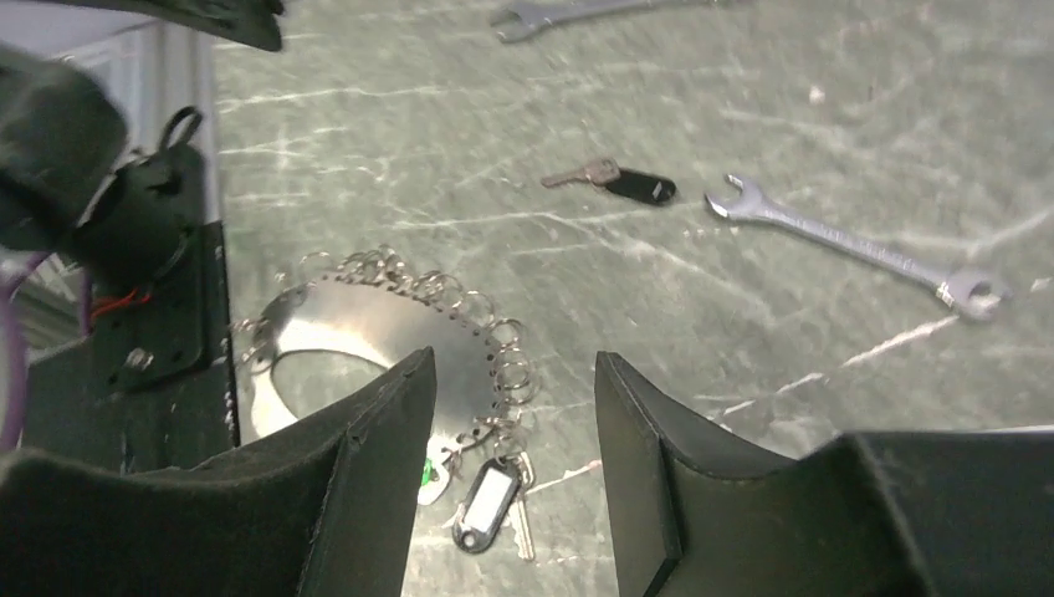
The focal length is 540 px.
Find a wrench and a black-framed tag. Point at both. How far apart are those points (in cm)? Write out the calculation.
Wrench: pixel (859, 249), depth: about 32.0 cm
Black-framed tag: pixel (489, 499), depth: about 27.8 cm
Gap across the image: about 25.5 cm
Depth gap = 32.0 - 27.8 = 4.2 cm
Total distance = sqrt(gap across the image^2 + depth gap^2) = sqrt(25.5^2 + 4.2^2) = 25.8 cm
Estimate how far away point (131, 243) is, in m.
0.328
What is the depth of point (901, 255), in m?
0.317
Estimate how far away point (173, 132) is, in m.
0.413
